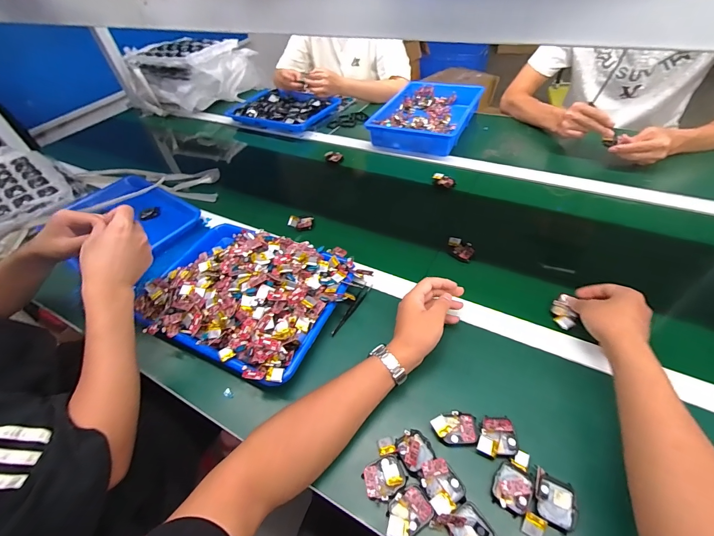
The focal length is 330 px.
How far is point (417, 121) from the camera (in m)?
0.953
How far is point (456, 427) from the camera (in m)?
0.406
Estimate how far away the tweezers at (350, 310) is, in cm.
55.7
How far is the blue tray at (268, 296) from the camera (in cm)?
56.3
